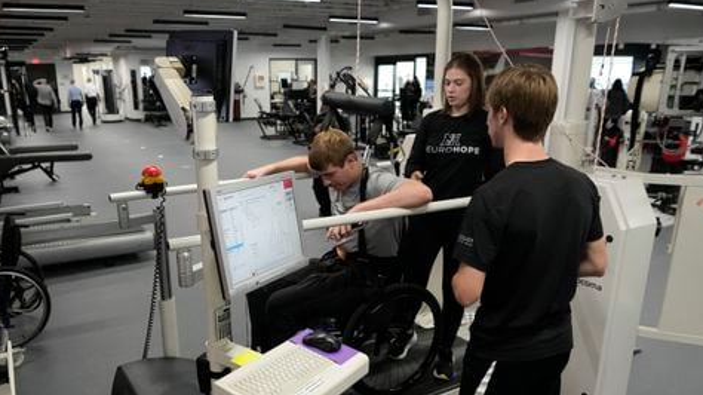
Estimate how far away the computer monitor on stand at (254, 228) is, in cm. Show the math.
Opposite edges: (241, 179), (261, 287)
Real span: about 31.1 cm
Span in pixels = sqrt((261 - 241)^2 + (287 - 179)^2) = 110 px
Focal length: about 560 px
Distance from the camera = focal length * real span / span in pixels = 560 * 31.1 / 110 = 158.3 cm
